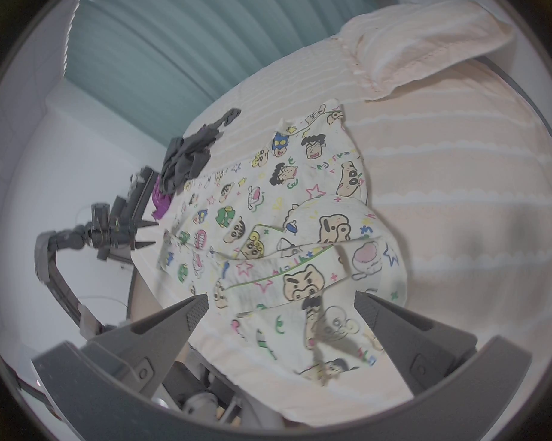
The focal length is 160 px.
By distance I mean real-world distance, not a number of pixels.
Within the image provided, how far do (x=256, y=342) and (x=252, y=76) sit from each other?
1.331 metres

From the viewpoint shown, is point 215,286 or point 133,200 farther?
point 133,200

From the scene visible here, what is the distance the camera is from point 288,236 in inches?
8.15

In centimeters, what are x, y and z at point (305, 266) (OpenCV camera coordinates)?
(3.4, 5.4, 17.6)

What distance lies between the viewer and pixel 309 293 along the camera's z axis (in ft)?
0.527

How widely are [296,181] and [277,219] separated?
6.3 centimetres

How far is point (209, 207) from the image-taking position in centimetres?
36.9

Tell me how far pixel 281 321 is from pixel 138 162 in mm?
3086

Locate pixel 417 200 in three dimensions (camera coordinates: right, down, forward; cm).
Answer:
(16.2, -2.3, 14.0)

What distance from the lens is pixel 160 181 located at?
0.576m

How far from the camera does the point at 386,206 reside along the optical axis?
0.513 feet

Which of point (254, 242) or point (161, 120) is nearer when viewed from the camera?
point (254, 242)

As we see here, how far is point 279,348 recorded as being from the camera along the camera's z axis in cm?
15.3

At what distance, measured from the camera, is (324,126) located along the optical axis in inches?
9.39

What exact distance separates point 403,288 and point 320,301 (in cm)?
8.5

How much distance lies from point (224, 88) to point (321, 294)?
1850 millimetres

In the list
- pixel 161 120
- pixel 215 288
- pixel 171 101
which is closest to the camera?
pixel 215 288

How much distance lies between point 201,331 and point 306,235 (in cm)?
27.9

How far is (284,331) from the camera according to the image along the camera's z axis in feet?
0.526

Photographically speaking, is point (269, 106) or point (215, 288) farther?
point (269, 106)

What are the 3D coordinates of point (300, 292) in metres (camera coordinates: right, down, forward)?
(0.027, 0.081, 0.166)

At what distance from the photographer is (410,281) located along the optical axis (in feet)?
0.393

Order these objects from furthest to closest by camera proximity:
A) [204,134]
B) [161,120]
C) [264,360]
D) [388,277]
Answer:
[161,120] → [204,134] → [264,360] → [388,277]
